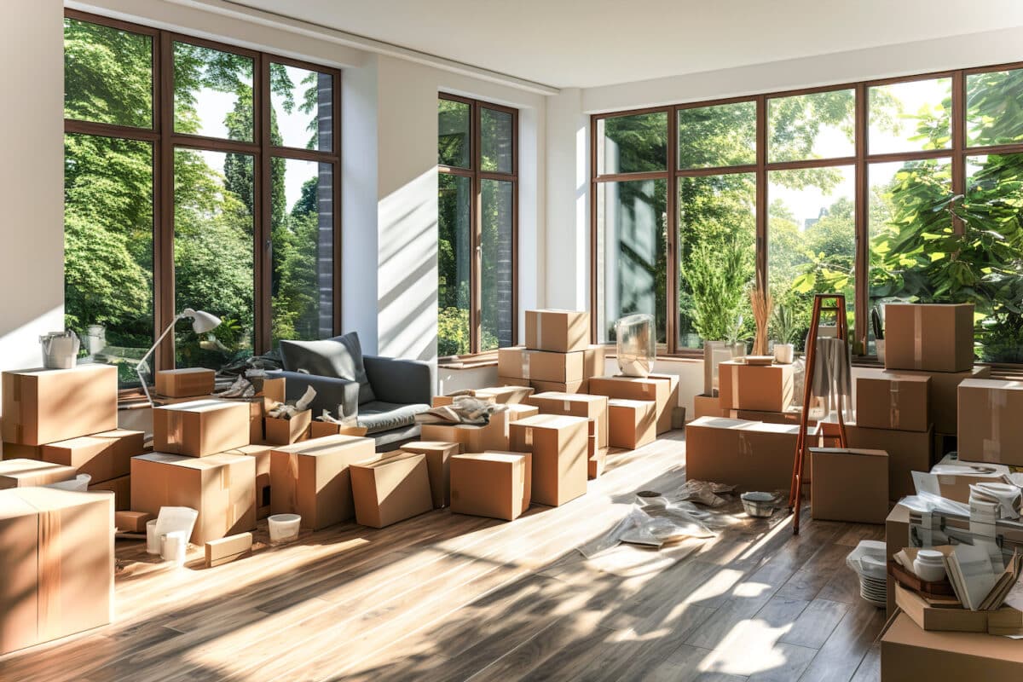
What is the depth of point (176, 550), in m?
3.91
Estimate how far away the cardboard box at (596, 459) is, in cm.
570.3
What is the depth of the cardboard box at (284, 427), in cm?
490.6
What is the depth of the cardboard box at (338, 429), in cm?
508.2
